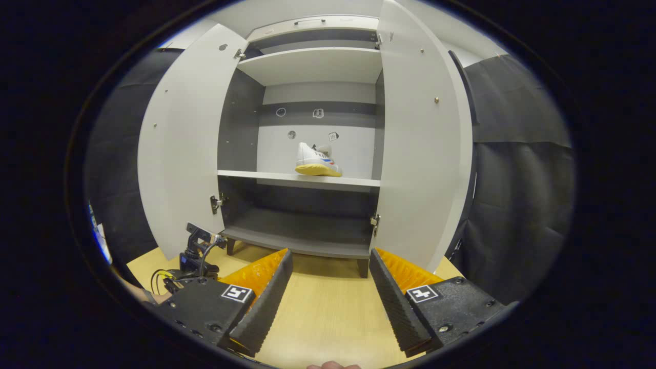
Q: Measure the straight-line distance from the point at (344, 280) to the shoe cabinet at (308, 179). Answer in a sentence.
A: The vector from the point at (344, 280) to the shoe cabinet at (308, 179) has a length of 13.4 inches.
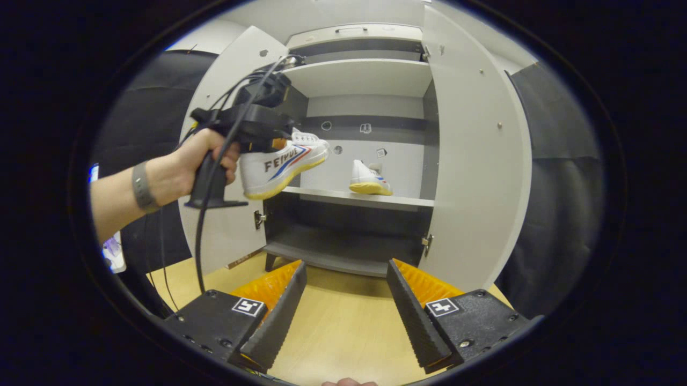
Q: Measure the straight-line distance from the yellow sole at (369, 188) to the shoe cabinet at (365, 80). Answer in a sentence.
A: The vector from the yellow sole at (369, 188) to the shoe cabinet at (365, 80) has a length of 18.6 inches.
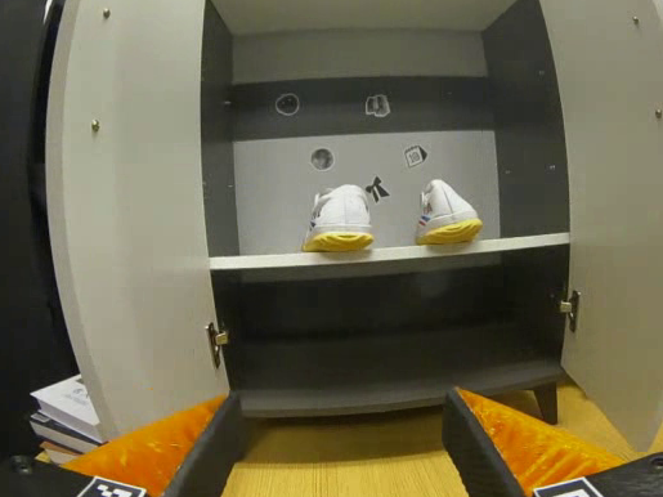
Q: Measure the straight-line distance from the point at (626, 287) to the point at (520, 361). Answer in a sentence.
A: The vector from the point at (626, 287) to the point at (520, 361) has a length of 8.4 inches.
